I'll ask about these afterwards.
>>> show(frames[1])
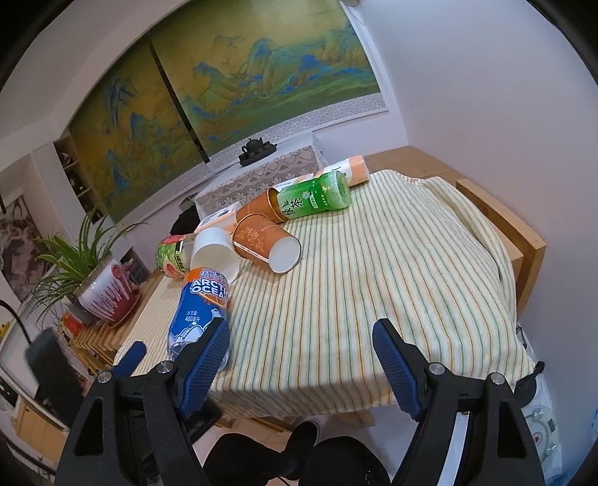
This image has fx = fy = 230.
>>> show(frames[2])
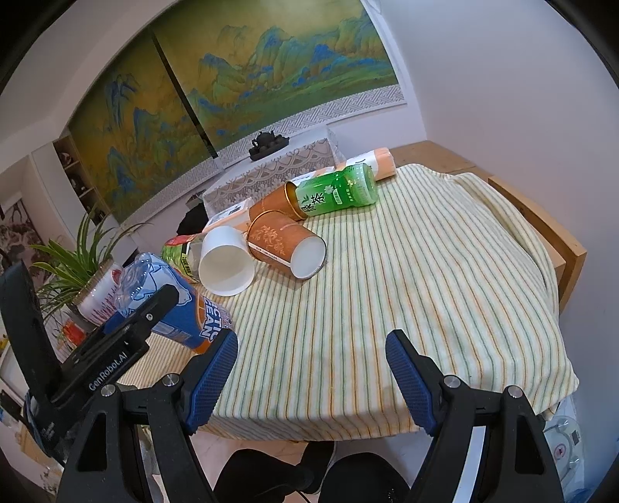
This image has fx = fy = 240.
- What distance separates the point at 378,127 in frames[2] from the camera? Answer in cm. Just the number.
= 146.4
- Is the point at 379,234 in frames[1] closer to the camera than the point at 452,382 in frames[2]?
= No
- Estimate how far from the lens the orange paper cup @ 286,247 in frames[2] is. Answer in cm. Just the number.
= 25.3
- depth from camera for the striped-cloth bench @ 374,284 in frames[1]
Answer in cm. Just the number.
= 22.8
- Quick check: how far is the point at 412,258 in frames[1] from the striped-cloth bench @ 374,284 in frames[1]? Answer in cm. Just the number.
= 5.5
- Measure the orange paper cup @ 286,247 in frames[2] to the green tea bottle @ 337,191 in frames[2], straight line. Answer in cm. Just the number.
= 14.3
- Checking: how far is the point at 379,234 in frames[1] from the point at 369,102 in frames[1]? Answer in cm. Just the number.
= 162.2
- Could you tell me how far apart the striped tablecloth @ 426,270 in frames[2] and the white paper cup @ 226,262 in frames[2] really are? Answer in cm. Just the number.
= 23.4
